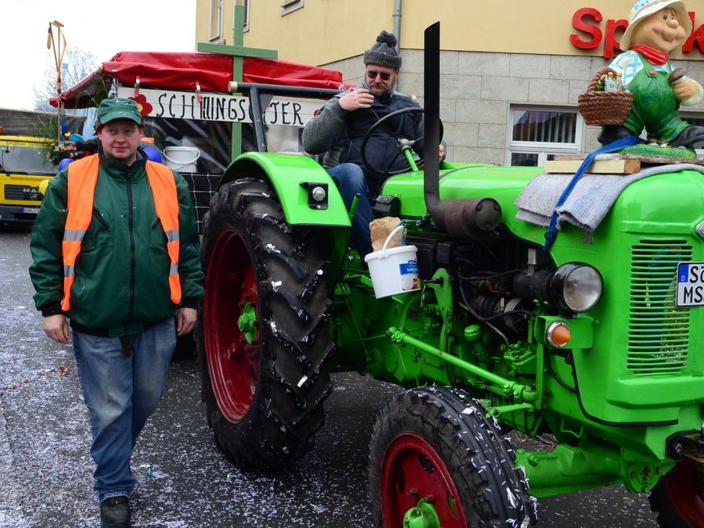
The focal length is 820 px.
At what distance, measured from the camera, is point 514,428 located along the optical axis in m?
3.00

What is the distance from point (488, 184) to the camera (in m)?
3.23

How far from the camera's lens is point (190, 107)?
22.2ft

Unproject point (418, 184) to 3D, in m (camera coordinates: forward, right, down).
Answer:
(3.56, 0.29, -0.34)

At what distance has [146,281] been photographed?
3.46m

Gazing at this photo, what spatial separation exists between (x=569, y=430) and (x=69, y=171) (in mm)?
2218

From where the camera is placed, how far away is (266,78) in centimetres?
722

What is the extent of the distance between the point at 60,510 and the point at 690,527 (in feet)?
8.79

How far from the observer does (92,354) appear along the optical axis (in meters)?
3.43

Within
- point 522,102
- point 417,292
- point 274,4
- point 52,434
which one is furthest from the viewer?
point 274,4

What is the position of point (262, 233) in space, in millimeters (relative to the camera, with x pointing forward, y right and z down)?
(3684, -399, -136)

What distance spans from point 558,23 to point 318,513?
30.1ft

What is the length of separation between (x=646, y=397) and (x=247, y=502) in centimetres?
203

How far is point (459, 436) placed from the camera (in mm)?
2485

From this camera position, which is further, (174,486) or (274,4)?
(274,4)

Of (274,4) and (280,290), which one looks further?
(274,4)

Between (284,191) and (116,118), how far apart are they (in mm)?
771

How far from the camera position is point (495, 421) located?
2.60 m

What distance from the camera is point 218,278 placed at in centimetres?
461

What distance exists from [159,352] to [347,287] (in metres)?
1.01

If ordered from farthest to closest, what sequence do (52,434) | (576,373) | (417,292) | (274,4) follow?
(274,4) → (52,434) → (417,292) → (576,373)

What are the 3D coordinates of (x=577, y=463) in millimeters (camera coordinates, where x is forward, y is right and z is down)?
(2737, 760, 672)
